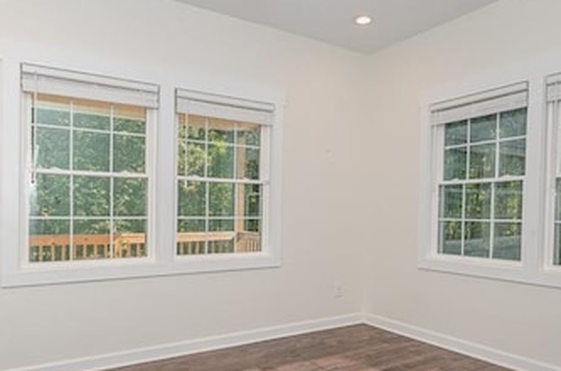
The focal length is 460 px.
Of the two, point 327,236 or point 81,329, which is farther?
point 327,236

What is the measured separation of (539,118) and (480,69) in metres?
0.69

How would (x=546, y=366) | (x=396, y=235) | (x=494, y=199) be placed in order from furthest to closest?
(x=396, y=235) → (x=494, y=199) → (x=546, y=366)

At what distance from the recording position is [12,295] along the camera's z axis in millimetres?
3224

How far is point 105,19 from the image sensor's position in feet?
12.0

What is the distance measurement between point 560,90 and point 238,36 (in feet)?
8.62

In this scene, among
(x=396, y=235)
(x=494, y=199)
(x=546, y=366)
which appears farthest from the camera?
(x=396, y=235)

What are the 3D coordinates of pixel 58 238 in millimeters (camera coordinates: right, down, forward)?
(-1617, 406, 3498)

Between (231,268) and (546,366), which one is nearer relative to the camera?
(546,366)

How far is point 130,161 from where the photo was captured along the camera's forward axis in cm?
377

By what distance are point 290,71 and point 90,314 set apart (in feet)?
8.98

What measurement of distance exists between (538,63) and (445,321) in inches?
87.2

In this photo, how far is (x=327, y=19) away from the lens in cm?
416

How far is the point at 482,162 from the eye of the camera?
3.89 m

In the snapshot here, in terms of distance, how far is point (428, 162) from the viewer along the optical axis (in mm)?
4249

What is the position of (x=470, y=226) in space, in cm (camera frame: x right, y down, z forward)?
(168, 37, 394)

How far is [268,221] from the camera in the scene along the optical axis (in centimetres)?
435

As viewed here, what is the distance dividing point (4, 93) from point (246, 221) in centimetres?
207

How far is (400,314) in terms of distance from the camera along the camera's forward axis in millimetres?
4392

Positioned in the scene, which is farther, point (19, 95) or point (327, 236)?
point (327, 236)

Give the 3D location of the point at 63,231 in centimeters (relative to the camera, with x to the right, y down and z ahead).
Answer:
(-159, 36, 352)

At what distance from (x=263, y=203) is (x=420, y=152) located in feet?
5.07

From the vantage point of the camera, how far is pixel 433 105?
4201 mm
